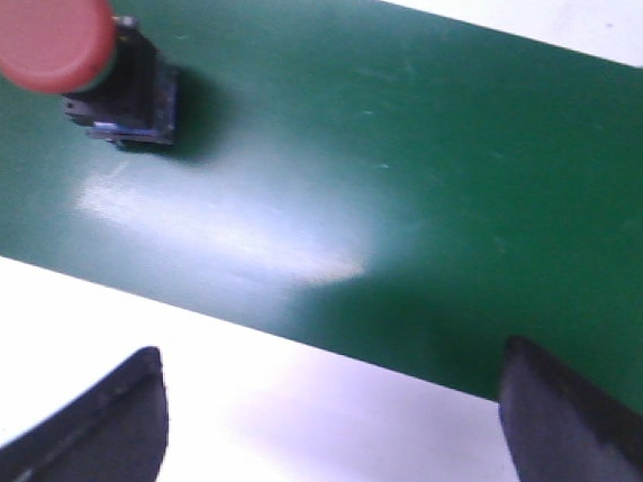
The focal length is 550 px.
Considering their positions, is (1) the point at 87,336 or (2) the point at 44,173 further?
(1) the point at 87,336

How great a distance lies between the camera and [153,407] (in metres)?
0.104

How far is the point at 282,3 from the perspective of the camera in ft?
0.781

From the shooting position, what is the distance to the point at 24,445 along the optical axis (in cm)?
7.9

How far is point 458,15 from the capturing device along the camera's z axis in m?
0.306

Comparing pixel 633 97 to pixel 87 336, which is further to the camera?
pixel 87 336

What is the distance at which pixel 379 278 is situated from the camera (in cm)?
22.8

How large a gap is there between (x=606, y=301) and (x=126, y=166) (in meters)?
0.206

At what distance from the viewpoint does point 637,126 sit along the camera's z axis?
0.228 m

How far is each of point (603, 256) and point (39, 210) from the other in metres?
0.234

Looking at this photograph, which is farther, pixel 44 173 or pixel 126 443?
pixel 44 173

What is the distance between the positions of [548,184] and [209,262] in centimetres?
14.4

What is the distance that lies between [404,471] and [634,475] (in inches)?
9.47

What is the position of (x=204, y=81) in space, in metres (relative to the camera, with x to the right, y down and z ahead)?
(-0.050, -0.068, 0.237)

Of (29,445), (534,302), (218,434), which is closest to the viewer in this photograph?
(29,445)

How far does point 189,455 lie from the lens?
0.972 feet

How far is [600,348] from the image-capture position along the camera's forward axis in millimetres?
223

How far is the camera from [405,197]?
0.230 m

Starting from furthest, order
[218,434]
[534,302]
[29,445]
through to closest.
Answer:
[218,434] > [534,302] > [29,445]

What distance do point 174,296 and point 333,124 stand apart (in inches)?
3.84

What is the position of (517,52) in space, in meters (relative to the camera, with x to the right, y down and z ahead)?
(0.083, -0.079, 0.232)

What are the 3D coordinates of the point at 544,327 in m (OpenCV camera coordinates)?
(0.090, 0.035, 0.224)

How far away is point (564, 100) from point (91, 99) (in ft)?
0.601
